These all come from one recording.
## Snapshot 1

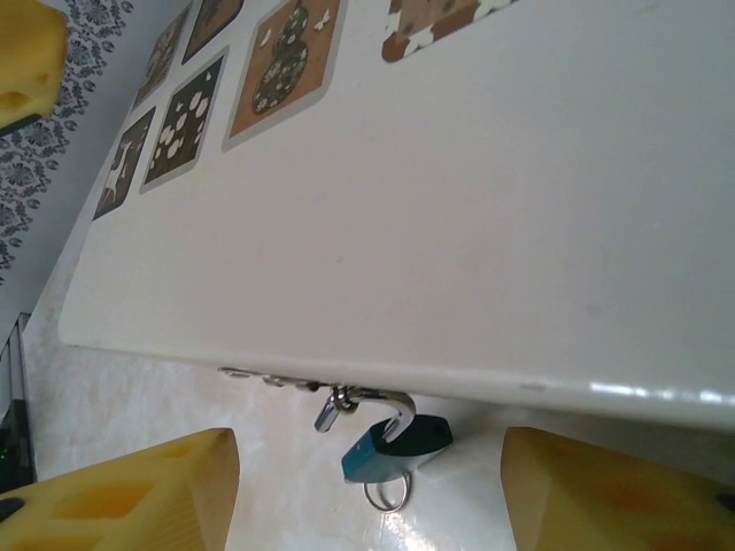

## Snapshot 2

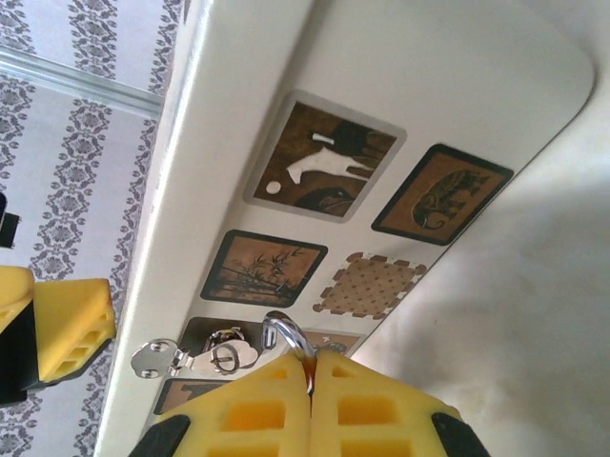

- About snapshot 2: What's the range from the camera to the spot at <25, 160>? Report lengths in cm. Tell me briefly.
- It's 69 centimeters away.
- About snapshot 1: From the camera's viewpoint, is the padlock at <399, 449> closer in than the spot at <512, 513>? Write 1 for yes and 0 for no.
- 0
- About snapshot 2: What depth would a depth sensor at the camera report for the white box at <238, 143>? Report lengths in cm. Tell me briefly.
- Its depth is about 7 centimeters.
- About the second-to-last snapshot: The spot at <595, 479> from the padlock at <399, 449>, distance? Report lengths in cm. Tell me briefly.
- 6 centimeters
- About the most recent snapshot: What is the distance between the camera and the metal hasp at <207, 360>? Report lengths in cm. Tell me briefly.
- Estimated at 12 centimeters.
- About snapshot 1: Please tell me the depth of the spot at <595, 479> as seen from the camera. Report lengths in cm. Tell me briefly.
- It's 7 centimeters away.
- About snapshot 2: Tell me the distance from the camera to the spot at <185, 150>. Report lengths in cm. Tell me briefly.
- 7 centimeters from the camera.
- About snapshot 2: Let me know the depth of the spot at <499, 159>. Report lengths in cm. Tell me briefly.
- Somewhere near 9 centimeters.
